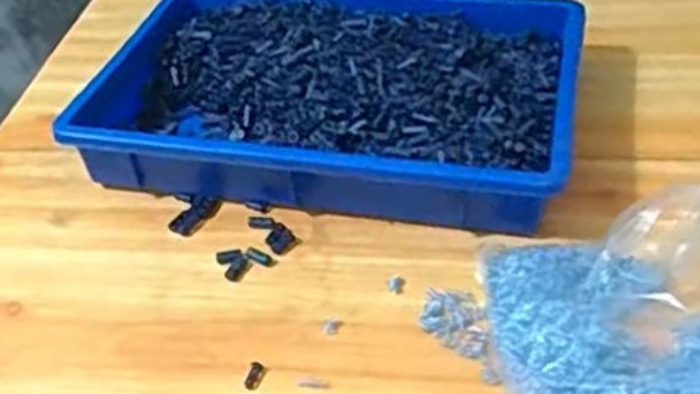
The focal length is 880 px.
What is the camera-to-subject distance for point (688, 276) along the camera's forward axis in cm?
55.7

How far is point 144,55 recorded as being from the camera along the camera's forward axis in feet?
2.399

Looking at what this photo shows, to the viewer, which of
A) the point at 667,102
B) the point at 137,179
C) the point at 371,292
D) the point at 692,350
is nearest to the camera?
the point at 692,350

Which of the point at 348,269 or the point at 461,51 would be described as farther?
the point at 461,51

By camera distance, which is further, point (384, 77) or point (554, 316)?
point (384, 77)

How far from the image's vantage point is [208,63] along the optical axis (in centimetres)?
74.1

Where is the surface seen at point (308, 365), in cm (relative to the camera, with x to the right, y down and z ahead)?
(-2.5, 10.1, 53.0)

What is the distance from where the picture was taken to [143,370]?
0.527 meters

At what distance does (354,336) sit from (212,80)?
0.951ft

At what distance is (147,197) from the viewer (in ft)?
2.152

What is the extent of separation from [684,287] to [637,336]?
5.7cm

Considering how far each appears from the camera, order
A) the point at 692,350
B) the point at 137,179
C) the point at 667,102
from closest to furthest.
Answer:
1. the point at 692,350
2. the point at 137,179
3. the point at 667,102

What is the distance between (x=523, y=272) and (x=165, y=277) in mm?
235

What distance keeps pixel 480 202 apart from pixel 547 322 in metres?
0.113

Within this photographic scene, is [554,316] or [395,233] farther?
[395,233]

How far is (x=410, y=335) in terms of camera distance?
21.34 inches

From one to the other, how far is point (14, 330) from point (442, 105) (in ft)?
1.091

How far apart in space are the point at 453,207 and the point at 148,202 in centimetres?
22.7

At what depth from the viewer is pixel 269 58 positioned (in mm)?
723

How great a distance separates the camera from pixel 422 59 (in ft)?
2.231

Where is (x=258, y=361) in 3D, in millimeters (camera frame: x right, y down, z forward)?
(-56, 100, 532)

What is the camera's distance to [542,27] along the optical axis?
27.96 inches

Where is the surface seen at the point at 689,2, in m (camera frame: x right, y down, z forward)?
(0.314, -0.180, 0.822)
